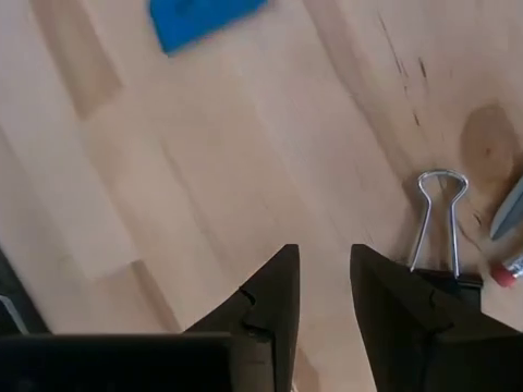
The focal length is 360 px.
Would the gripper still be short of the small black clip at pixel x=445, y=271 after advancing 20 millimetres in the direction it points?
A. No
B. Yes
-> A
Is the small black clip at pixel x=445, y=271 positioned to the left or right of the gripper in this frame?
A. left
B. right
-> B
